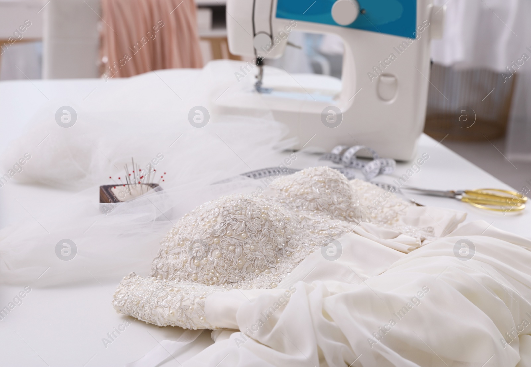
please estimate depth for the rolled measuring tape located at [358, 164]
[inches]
roughly 40.2in
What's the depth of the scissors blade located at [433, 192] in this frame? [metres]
roughly 0.914m
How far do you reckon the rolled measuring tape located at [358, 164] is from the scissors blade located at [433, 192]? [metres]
roughly 0.142m
